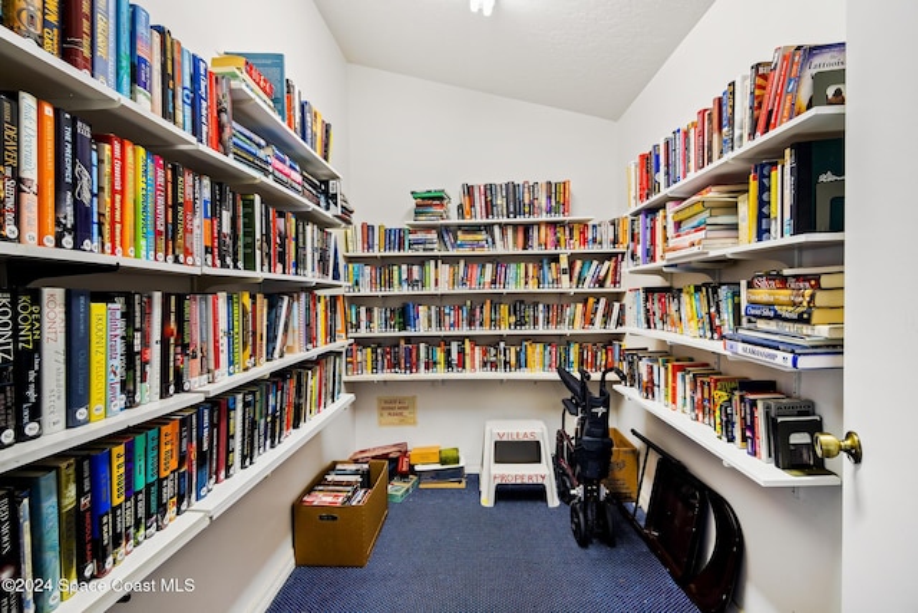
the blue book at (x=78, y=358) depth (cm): 80.2
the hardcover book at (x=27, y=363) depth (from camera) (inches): 28.8
